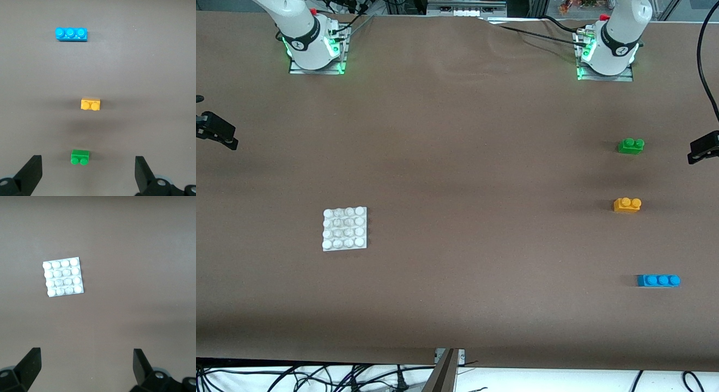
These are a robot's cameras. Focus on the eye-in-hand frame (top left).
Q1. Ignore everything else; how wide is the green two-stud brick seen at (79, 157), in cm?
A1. 4.6 centimeters.

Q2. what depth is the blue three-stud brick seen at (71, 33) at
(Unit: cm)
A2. 47.5 centimeters.

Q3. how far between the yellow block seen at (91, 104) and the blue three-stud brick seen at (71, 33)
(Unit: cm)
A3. 22.8 centimeters.

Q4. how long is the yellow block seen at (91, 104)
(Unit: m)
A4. 0.063 meters.

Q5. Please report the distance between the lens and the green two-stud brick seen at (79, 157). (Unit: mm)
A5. 563 millimeters.

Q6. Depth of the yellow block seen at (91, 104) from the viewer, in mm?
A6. 523 millimeters.

